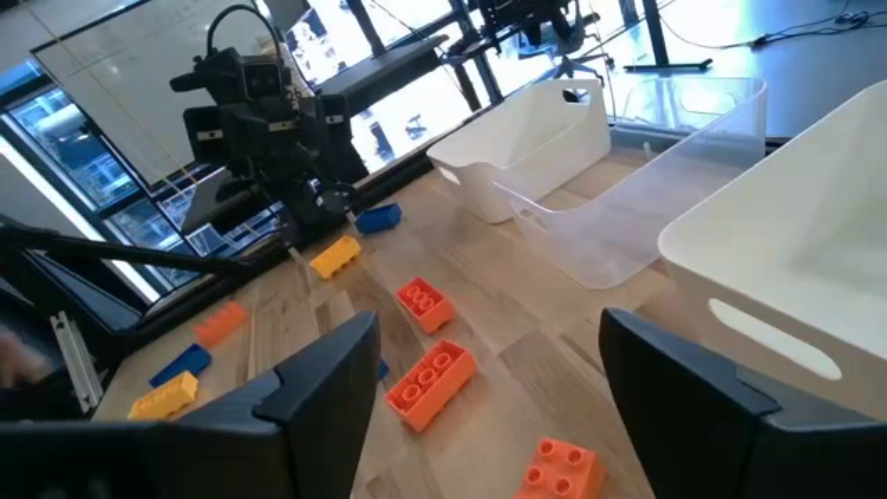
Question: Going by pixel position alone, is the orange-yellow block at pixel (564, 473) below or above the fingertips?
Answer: below

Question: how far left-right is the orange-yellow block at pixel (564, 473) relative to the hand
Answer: 4.7 cm right

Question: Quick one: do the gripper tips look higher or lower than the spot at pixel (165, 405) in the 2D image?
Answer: higher

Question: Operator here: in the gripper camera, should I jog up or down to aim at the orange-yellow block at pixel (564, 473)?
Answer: down

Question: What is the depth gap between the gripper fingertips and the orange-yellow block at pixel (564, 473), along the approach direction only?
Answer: 7.7 cm

